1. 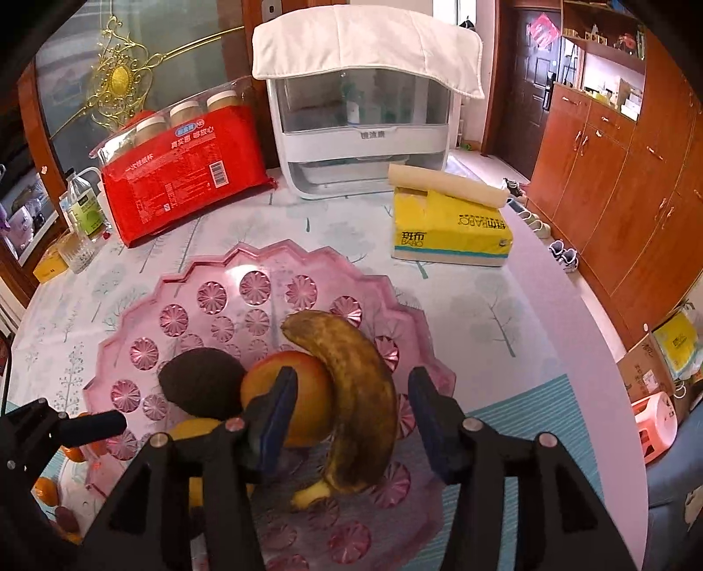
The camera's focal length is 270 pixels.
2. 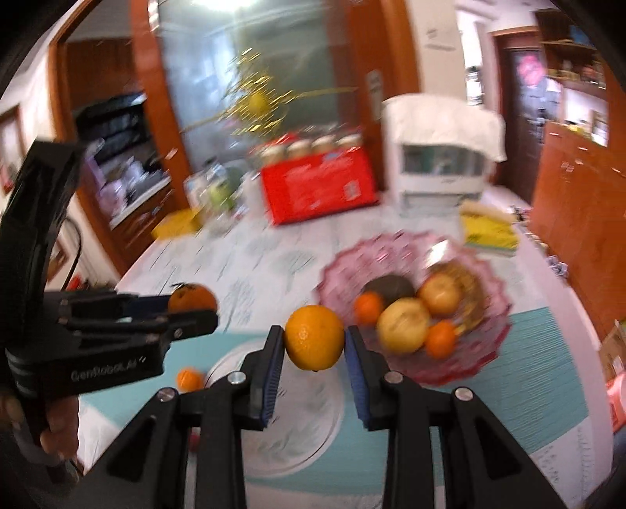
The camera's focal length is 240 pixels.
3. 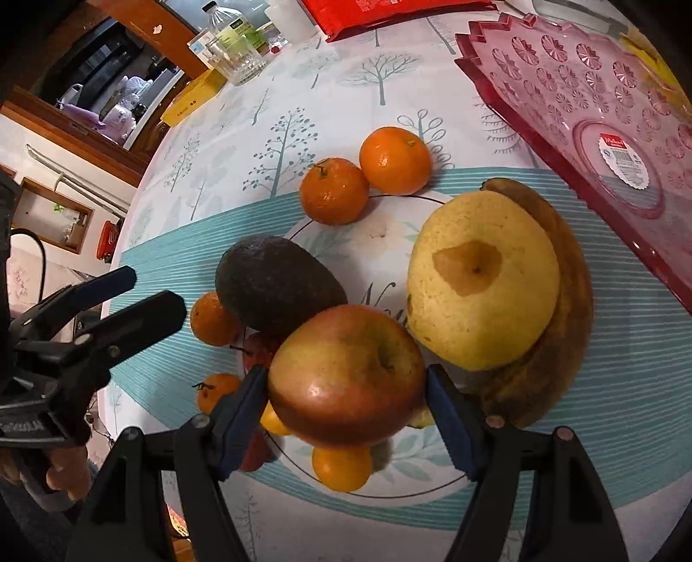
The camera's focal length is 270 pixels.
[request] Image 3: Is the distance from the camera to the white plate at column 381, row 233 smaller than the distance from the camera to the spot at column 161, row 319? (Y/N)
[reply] N.
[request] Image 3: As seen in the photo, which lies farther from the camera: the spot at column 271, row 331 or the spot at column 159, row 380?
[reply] spot at column 159, row 380
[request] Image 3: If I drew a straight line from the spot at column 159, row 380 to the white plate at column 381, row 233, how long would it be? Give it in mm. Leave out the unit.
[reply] 272
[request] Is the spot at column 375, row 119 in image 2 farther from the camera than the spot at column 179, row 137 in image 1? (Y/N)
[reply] Y.
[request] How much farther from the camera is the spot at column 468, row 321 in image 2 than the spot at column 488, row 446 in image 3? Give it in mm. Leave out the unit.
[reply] 198
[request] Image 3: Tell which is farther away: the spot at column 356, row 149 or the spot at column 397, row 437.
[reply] spot at column 356, row 149
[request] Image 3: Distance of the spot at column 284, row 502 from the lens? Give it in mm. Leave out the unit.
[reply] 146
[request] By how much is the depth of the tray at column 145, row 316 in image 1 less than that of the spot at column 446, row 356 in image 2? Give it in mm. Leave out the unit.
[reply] 53
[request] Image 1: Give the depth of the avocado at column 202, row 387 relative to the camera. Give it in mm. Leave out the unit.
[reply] 156
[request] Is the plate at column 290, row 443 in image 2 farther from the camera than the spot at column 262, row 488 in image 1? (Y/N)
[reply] Y.
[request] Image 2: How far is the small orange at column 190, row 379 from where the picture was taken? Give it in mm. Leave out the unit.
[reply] 276
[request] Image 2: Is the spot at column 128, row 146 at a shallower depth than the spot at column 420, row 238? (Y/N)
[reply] N.
